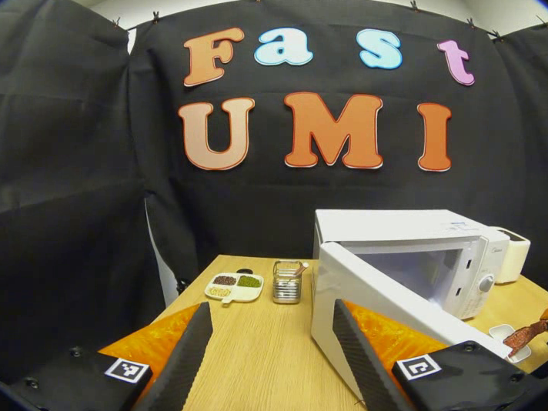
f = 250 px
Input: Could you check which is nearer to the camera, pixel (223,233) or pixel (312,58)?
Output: pixel (312,58)
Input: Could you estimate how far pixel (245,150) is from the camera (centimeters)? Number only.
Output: 92.4
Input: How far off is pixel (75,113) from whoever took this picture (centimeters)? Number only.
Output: 63.9
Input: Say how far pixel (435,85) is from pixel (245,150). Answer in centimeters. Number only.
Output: 87.3
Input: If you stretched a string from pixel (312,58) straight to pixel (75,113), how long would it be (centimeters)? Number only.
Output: 95.6
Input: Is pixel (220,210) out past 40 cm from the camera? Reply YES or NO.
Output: YES.
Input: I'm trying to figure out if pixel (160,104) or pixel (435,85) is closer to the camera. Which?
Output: pixel (435,85)
